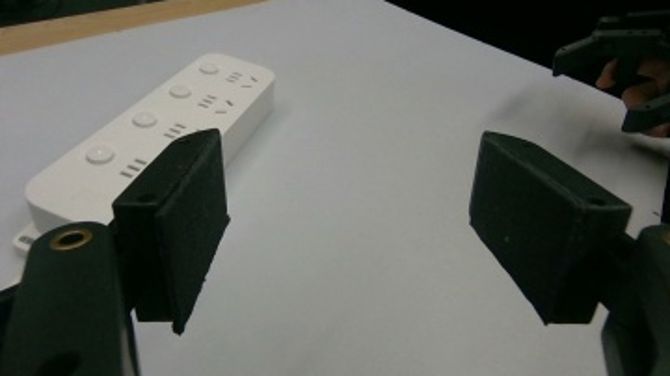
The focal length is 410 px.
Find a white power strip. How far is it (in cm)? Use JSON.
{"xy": [216, 95], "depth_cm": 30.3}
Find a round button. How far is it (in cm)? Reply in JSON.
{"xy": [99, 155], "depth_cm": 23.2}
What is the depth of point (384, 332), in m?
0.217
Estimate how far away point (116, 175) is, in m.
0.226
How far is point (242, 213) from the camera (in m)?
0.263
